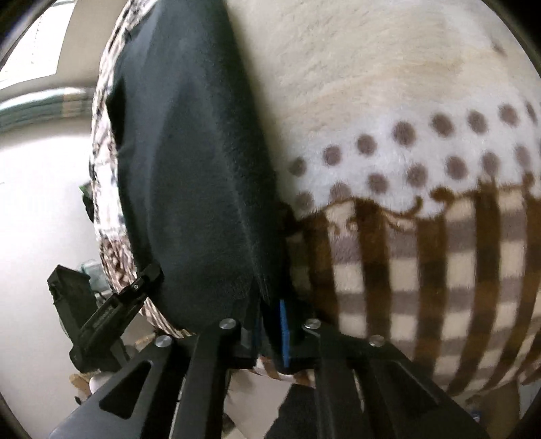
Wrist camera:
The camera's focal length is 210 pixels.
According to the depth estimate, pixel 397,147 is 9.0cm from the camera.
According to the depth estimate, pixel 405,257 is 10.0cm from the camera.
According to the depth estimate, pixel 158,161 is 21.3cm from the camera.
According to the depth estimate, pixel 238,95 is 12.9cm from the camera.
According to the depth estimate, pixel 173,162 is 19.8cm from the camera.
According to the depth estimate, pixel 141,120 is 24.0cm from the camera.
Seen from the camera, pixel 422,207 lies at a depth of 9.0cm.
